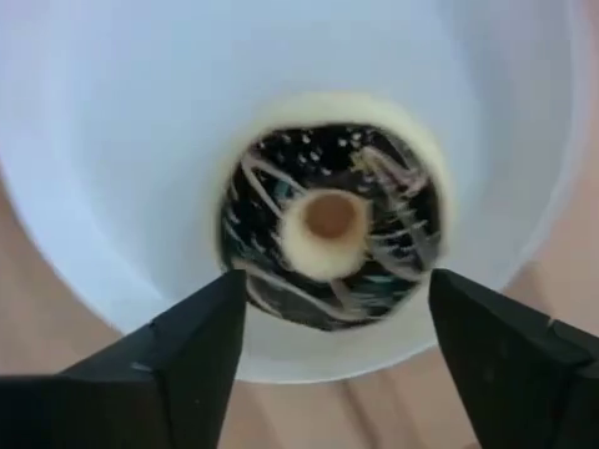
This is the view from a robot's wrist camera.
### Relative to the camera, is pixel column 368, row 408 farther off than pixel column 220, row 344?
yep

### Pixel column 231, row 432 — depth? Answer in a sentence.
From the lens, pixel column 231, row 432 is about 184 mm away.

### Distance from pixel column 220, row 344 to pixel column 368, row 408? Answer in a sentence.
Pixel column 220, row 344 lies at a distance from pixel column 368, row 408 of about 120 mm.

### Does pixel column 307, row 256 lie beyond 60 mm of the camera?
yep

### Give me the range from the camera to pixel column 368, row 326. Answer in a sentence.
The depth at pixel column 368, row 326 is 151 mm.

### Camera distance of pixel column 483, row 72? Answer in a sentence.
The estimated depth of pixel column 483, row 72 from the camera is 137 mm.

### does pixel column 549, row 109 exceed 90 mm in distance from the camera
yep

